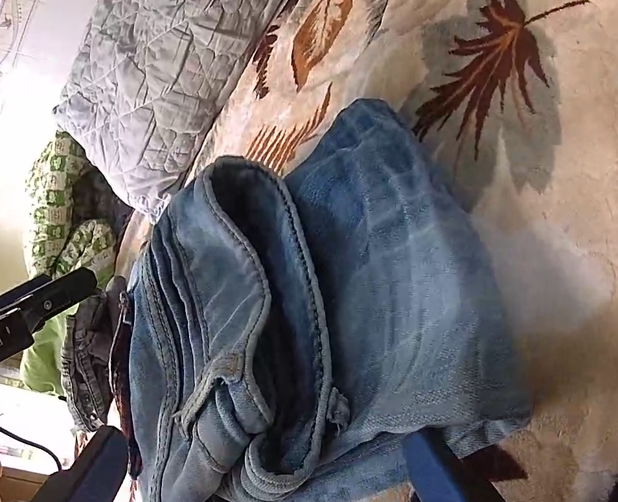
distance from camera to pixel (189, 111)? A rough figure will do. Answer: 535 mm
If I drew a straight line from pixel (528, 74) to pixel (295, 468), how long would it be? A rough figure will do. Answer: 201 mm
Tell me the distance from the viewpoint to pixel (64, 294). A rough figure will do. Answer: 193 mm
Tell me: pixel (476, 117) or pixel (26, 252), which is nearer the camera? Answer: Pixel (476, 117)
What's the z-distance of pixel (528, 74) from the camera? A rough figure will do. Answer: 152 mm
